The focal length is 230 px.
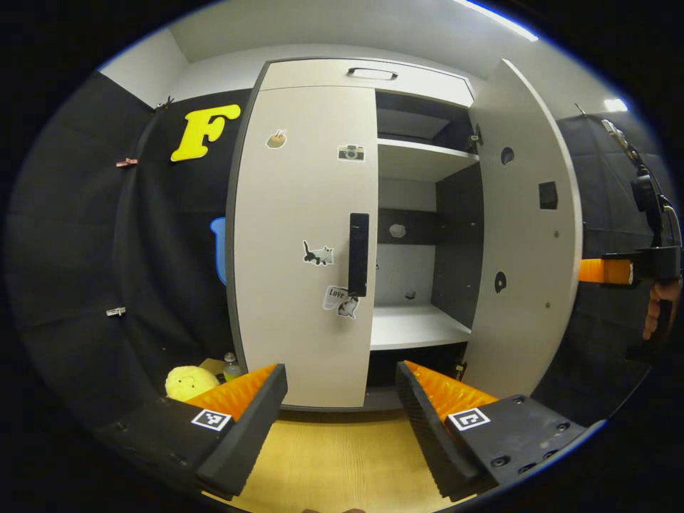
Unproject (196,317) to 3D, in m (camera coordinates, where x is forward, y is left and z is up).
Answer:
(0.740, 0.576, -0.272)

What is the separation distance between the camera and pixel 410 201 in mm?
675

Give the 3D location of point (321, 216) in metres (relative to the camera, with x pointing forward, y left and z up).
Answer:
(0.377, 0.034, 0.076)

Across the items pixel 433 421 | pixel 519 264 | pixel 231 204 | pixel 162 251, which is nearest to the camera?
pixel 433 421

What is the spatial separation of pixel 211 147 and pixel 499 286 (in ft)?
3.359

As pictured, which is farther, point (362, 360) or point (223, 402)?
point (362, 360)

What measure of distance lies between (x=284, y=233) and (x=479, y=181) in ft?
1.404

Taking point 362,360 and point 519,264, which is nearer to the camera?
point 519,264

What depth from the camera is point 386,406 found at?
1.497ft

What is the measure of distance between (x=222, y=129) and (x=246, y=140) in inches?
21.02

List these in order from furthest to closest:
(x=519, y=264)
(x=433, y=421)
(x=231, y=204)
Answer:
(x=231, y=204)
(x=519, y=264)
(x=433, y=421)

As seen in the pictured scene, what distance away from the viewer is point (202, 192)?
698 mm

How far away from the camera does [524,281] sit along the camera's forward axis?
0.283 meters

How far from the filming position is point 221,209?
2.336 feet

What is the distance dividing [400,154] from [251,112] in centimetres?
34.4

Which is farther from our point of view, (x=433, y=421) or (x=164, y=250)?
(x=164, y=250)

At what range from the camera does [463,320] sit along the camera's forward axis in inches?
19.84

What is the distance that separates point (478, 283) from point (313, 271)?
36.2 cm

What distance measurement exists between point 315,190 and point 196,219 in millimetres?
592

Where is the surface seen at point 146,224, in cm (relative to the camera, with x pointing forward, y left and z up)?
(67.3, 80.4, 15.2)

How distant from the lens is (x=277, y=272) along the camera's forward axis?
15.01 inches

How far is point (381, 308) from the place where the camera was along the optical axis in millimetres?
673

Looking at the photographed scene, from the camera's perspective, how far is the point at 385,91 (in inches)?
14.82
